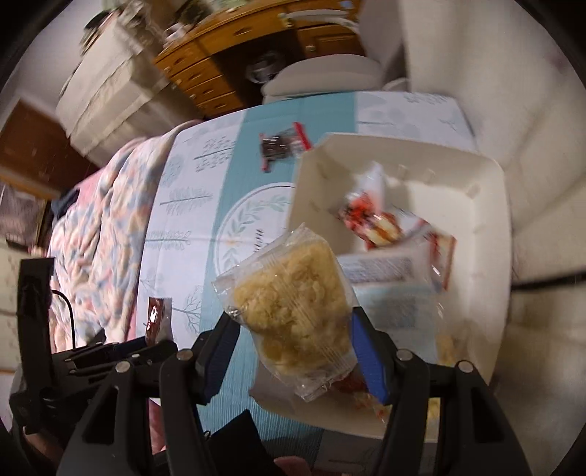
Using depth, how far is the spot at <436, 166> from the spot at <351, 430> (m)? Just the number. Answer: 0.314
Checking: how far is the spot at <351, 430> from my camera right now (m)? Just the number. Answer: 0.161
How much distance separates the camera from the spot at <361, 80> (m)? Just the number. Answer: 0.329
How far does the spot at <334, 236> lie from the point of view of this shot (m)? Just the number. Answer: 0.296
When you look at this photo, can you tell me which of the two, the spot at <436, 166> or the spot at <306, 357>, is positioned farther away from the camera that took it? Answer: spot at <436, 166>
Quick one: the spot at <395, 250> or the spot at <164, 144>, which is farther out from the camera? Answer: spot at <164, 144>
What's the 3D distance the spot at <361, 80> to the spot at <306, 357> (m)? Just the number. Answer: 0.468
